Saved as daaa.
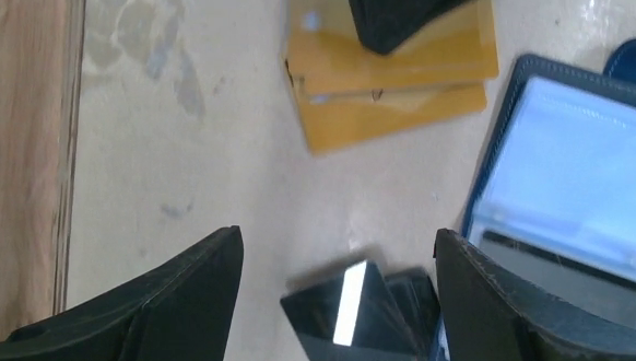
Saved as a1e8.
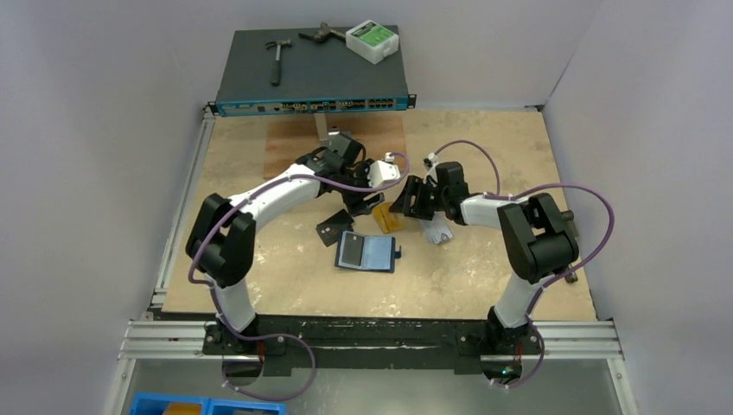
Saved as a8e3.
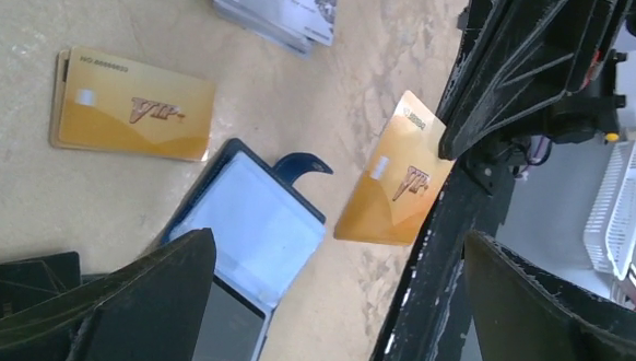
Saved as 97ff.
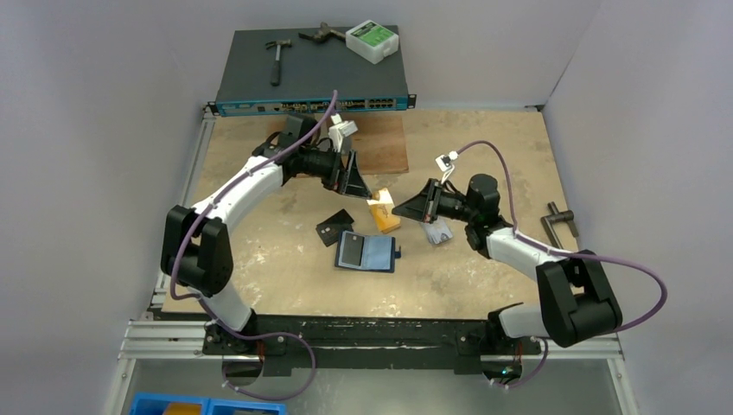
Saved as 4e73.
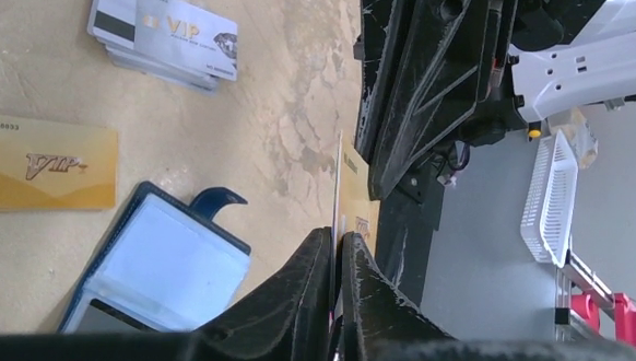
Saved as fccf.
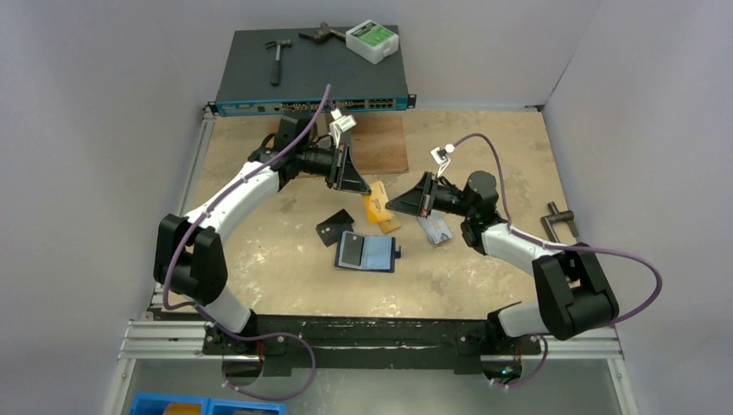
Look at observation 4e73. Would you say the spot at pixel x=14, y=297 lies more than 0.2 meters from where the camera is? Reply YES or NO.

YES

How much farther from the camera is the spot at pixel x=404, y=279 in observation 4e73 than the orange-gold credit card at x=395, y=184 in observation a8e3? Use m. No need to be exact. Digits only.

0.34

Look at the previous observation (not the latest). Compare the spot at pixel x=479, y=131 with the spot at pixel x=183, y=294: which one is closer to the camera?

spot at pixel x=183, y=294

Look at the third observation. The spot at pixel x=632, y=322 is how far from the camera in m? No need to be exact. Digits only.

0.07

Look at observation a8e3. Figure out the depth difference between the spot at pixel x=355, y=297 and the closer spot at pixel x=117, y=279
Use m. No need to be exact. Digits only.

0.31

